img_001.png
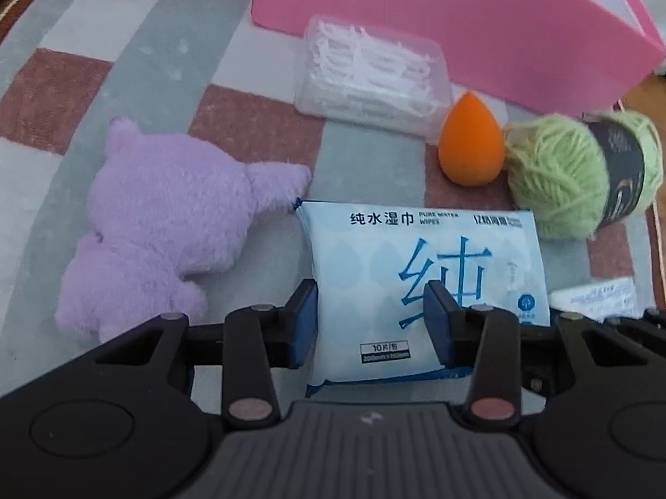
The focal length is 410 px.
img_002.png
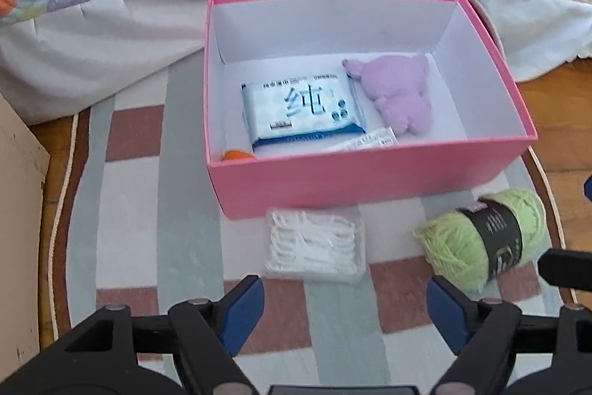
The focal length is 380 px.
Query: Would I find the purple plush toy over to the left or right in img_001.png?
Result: Left
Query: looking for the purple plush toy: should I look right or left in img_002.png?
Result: Right
